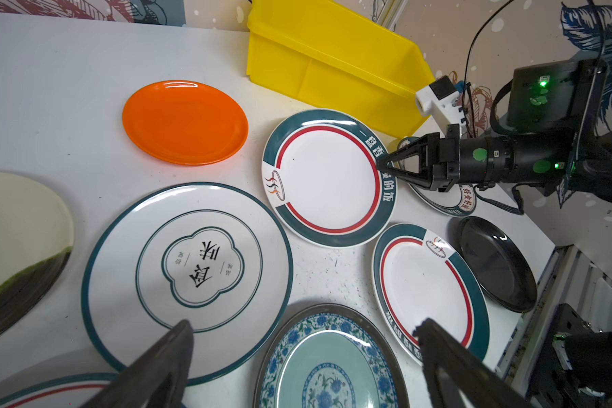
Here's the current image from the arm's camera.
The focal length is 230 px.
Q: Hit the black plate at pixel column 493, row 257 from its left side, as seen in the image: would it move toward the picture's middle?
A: No
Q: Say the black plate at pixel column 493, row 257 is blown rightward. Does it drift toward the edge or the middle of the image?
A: The edge
